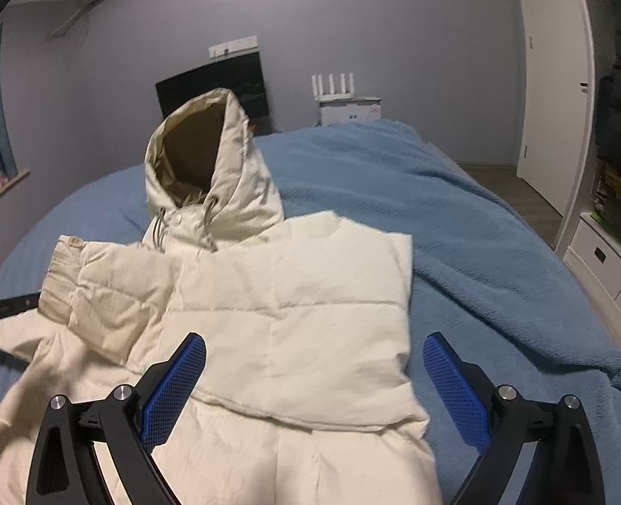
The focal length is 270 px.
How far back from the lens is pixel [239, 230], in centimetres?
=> Somewhere near 37.0 centimetres.
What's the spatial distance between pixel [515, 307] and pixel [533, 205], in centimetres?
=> Estimated: 185.1 centimetres.
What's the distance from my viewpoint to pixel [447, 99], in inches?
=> Around 59.5 inches.
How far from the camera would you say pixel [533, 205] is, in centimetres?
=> About 141.8 centimetres from the camera.
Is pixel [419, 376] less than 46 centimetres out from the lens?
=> Yes.
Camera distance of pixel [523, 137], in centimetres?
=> Roughly 159.9 centimetres.
